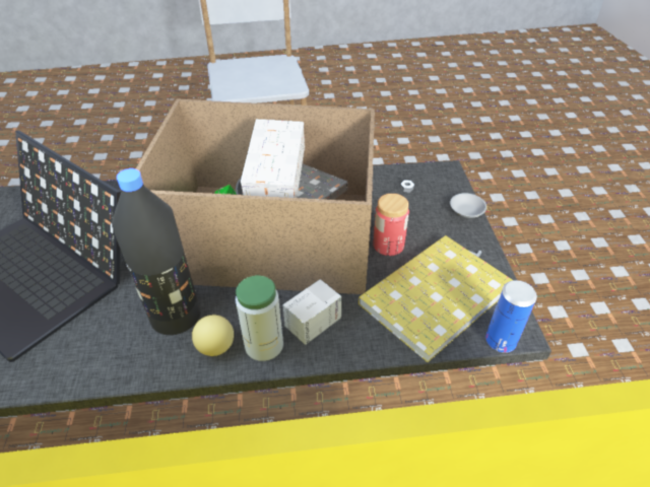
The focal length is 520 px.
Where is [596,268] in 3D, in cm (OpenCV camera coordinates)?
(118.9, 10.9, 221.9)

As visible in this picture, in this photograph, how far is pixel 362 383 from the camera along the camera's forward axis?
72.24 inches

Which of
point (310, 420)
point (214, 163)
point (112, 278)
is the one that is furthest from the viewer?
point (214, 163)

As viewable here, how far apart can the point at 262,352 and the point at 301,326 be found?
2.98 inches

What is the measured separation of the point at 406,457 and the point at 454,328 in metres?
0.587

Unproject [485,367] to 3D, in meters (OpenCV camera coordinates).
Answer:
(0.588, 0.454, 1.871)

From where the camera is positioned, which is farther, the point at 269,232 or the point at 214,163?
the point at 214,163

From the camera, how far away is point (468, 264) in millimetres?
1003

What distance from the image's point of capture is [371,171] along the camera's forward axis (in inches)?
34.95

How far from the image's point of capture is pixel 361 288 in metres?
0.968

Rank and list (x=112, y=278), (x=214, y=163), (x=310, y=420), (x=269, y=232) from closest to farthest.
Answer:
(x=310, y=420) < (x=269, y=232) < (x=112, y=278) < (x=214, y=163)

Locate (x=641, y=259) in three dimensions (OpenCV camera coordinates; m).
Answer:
(1.413, 0.070, 2.256)

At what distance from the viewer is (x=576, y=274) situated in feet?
7.198

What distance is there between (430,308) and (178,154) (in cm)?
58.8

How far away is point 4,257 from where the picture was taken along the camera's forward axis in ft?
3.413

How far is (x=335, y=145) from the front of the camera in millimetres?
1099

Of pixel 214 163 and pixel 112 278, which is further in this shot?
pixel 214 163

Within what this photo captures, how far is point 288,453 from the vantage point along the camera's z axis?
0.309 m

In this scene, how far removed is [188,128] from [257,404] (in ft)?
3.423

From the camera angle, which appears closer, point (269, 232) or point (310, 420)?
point (310, 420)

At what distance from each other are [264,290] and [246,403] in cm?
111.8

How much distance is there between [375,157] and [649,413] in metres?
2.558

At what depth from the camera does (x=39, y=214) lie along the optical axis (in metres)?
1.078
